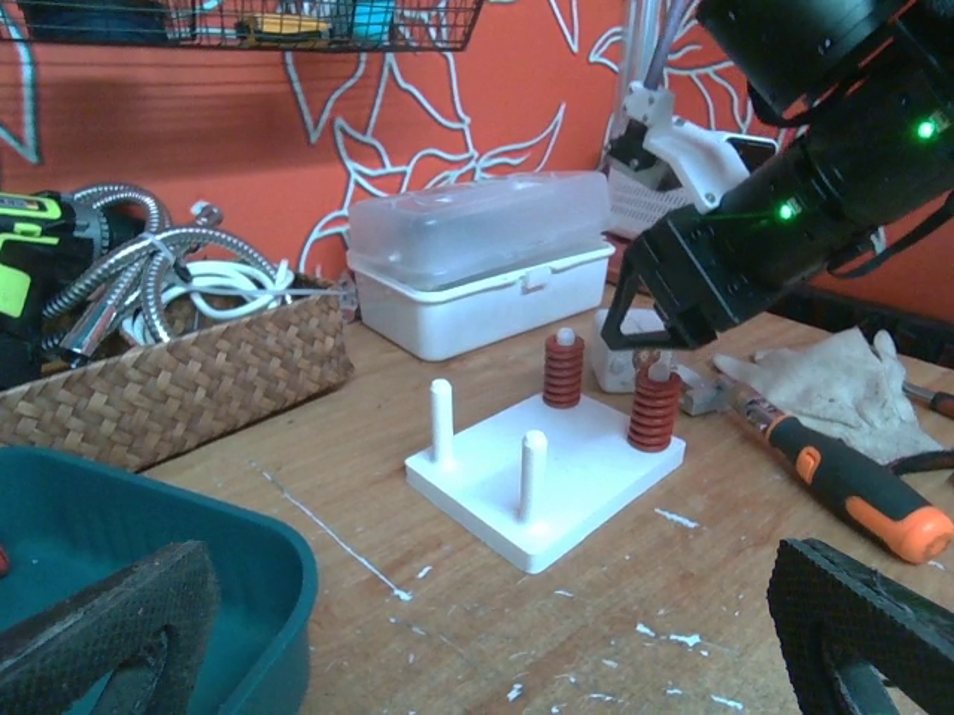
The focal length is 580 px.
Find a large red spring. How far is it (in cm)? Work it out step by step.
Pixel: (564, 346)
Edge pixels: (562, 407), (566, 328)
Span in pixels = sqrt((566 - 562)^2 + (407 - 328)^2) = 79 px
Real span ≈ 6.1 cm
Depth = focal length * real span / span in pixels = 580 * 6.1 / 79 = 44.8 cm
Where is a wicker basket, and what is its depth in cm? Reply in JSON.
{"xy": [137, 408], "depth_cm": 37.5}
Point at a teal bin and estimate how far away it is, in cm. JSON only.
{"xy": [78, 517], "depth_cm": 31.2}
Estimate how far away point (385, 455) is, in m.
0.419
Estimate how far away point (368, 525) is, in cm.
35.4
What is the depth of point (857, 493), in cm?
34.1
